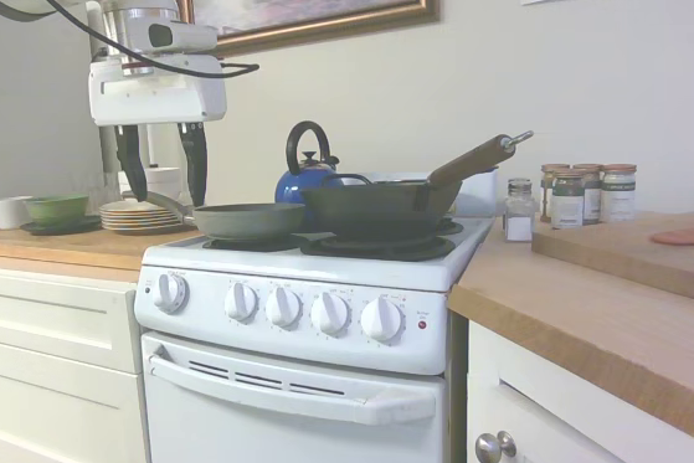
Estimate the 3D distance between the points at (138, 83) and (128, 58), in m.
0.031
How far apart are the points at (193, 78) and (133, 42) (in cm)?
7.9
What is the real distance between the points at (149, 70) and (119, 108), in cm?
7.2
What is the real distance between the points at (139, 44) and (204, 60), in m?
0.073
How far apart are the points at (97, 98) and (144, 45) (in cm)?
12.8
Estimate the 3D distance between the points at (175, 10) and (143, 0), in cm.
4.7
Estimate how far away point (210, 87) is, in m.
0.536
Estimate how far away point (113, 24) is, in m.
0.541
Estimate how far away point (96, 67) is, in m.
0.611
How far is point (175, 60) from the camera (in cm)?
53.2
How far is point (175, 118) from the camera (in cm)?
56.3
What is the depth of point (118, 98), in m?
0.603
